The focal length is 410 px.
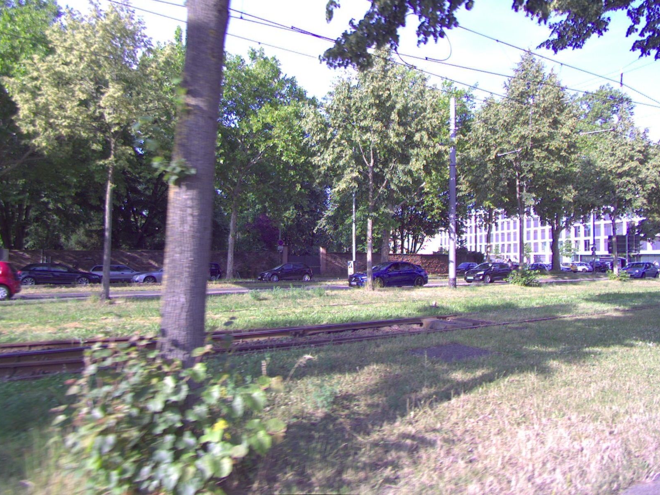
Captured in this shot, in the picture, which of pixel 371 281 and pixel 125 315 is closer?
pixel 125 315

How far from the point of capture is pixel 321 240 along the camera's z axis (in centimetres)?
5186

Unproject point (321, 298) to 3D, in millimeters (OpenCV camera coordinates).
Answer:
(-276, 1589, 13263)

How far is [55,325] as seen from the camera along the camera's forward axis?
7.51m

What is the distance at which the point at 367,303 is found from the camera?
1163 cm

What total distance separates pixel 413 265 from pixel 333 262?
22287 millimetres

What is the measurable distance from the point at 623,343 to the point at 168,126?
7494 mm

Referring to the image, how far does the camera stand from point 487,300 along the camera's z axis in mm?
12081

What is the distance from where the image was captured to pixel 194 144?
235 centimetres

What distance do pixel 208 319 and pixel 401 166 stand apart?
433 inches

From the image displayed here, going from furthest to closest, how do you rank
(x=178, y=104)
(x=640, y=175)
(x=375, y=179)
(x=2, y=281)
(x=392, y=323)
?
(x=640, y=175)
(x=375, y=179)
(x=2, y=281)
(x=392, y=323)
(x=178, y=104)

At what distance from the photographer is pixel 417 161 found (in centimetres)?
1588

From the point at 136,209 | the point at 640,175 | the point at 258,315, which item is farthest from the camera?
the point at 136,209

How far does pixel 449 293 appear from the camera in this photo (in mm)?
14757

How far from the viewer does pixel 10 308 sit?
984cm

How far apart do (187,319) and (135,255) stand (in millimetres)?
30461

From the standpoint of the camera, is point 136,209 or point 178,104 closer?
point 178,104

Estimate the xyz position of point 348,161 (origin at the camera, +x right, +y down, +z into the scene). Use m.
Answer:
(0.72, -3.29, 16.17)

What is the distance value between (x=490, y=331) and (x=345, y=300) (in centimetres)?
551

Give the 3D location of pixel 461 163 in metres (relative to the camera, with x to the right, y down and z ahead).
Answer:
(7.03, -4.30, 22.05)

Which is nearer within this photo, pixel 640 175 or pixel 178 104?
pixel 178 104

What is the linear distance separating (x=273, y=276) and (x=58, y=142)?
14.1 meters

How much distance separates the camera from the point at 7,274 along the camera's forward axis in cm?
1478
